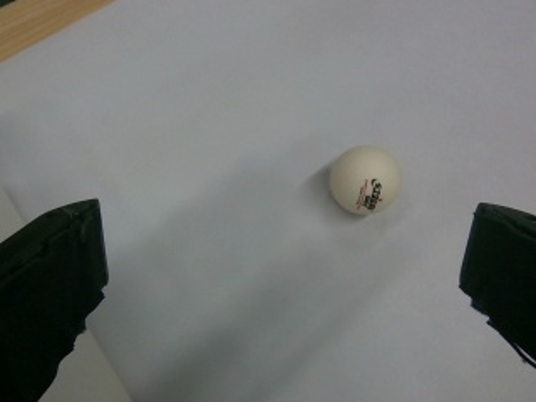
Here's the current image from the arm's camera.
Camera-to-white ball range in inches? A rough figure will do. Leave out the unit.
8
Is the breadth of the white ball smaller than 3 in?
Yes
